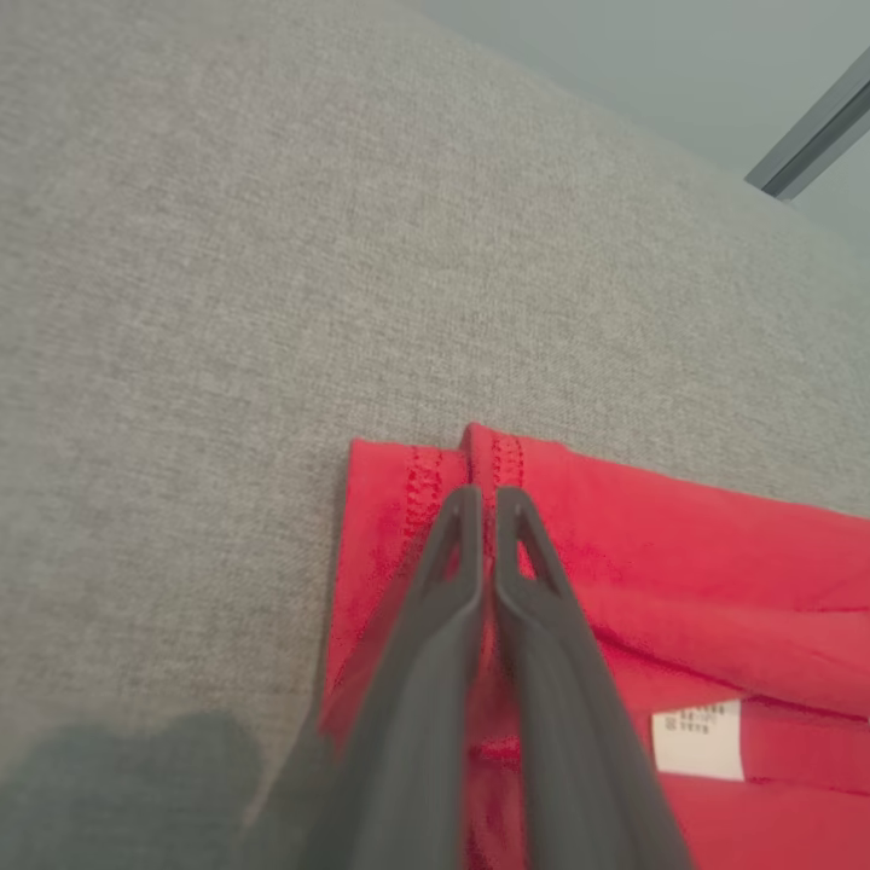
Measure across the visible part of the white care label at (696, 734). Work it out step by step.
Physical size: about 1.5 cm
Endpoints: (695, 706), (698, 775)
Size in pixels = sqrt((698 - 695)^2 + (775 - 706)^2) = 69 px
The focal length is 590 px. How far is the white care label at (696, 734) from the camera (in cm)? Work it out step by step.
Distance from the camera = focal length * physical size / size in pixels = 590 * 1.5 / 69 = 12.8 cm
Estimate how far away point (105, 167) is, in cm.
13.6
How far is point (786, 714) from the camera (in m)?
0.14
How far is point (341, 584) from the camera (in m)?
0.11
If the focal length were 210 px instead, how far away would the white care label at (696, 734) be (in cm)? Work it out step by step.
Distance from the camera = focal length * physical size / size in pixels = 210 * 1.5 / 69 = 4.6 cm
